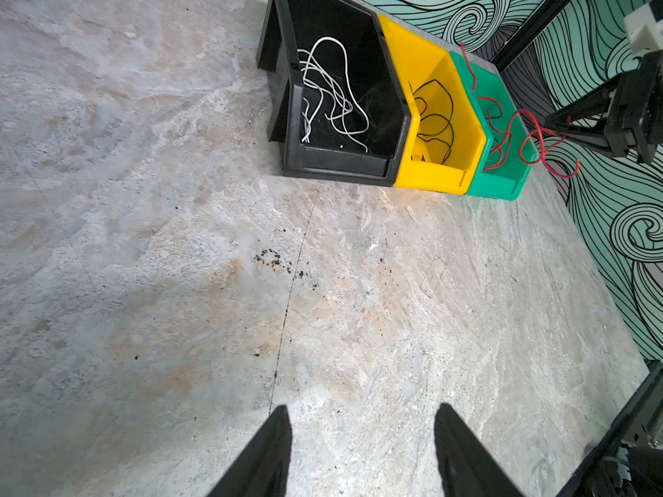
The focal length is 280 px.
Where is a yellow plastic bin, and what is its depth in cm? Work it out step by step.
Position in the image: (439, 170)
Opposite edges: (429, 41), (443, 191)
Size in the image = sqrt((443 - 429)**2 + (191 - 41)**2) = 151 px
Real size ~ 18.7 cm
Depth = focal length * real size / size in the image = 280 * 18.7 / 151 = 34.7 cm
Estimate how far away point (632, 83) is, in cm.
26.8
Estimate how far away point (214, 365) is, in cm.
19.0
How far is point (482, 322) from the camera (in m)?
0.34
